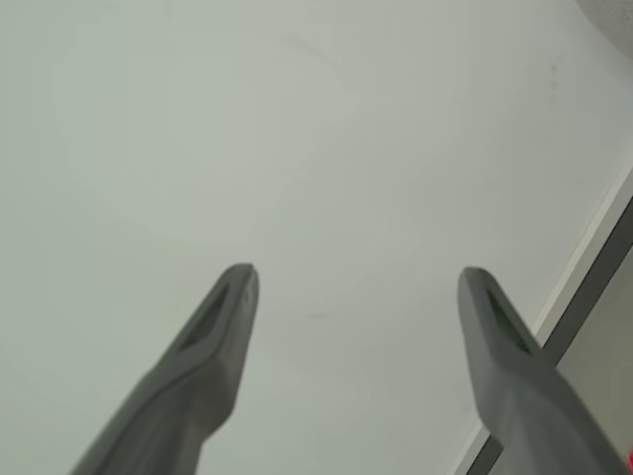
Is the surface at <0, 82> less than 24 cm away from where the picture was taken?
no
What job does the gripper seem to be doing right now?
Nothing clear; it's open and empty
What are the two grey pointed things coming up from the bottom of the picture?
They are the fingers of the gripper.
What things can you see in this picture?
Two grey gripper fingers, a plain pale surface with a dark strip along its edge, part of a rounded grey object, and a bit of something red in a corner.
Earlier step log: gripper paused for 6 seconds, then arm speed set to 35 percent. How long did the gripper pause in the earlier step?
The gripper paused for 6 seconds.
